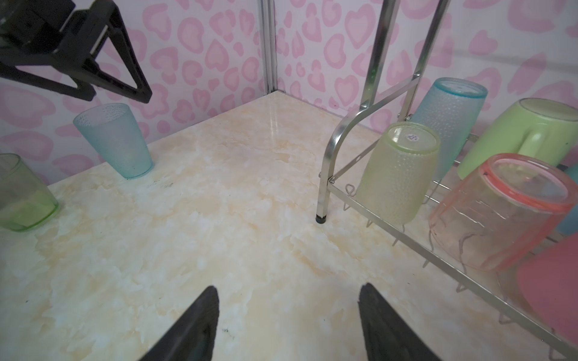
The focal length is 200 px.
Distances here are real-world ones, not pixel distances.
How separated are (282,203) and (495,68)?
41.1 cm

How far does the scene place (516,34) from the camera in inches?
11.95

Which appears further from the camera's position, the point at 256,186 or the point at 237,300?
the point at 256,186

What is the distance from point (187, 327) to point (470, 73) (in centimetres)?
51.2

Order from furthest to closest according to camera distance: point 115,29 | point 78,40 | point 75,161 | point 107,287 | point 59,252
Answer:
point 75,161 > point 59,252 > point 107,287 > point 115,29 > point 78,40

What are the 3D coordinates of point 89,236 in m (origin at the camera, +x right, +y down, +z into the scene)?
(-0.304, 0.078, 0.309)

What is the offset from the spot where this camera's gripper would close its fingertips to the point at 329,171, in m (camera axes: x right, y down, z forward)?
(0.054, -0.062, 0.161)

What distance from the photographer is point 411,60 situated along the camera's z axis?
0.411m

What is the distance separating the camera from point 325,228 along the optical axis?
31.0cm

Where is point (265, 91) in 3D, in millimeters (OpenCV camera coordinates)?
(-79, -306, 732)

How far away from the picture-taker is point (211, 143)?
47.3 cm

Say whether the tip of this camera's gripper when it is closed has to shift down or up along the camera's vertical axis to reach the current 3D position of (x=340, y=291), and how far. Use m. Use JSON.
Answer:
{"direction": "down", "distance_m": 0.077}

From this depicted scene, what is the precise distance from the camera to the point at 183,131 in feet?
1.677

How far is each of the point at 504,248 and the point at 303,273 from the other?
0.205 meters

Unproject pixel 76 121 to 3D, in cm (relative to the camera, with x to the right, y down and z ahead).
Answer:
(-34.0, -9.2, 32.5)

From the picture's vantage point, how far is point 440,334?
21.8cm

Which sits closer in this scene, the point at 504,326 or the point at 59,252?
the point at 504,326

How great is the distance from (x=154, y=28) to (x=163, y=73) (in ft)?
0.287

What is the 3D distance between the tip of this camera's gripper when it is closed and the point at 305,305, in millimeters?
171

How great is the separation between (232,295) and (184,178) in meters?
0.241

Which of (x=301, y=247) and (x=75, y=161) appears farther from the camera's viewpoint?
(x=75, y=161)

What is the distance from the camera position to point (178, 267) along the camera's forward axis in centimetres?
27.4

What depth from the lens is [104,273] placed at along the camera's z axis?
26.9 cm

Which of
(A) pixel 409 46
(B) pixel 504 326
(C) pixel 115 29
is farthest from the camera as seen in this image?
(A) pixel 409 46

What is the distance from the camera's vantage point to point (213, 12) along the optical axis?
0.517 metres

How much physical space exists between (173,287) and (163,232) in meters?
0.089

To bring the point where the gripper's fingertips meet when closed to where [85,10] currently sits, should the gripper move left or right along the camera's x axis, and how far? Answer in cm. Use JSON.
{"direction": "left", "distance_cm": 15.0}
